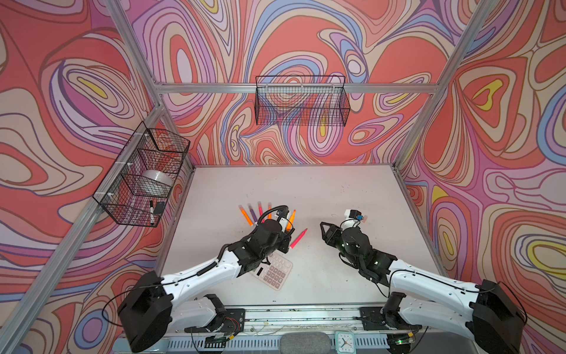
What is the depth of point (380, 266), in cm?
59.0
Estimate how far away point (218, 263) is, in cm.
51.9
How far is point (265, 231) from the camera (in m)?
0.592
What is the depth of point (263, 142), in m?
1.160
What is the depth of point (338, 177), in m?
1.201
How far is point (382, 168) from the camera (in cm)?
127.0
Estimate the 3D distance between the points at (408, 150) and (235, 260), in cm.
109.6
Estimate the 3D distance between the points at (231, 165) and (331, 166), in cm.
58.4
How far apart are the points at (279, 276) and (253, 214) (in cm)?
31.2
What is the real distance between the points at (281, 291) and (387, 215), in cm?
60.3
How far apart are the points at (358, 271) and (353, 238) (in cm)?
10.5
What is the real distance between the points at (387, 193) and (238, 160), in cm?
82.7
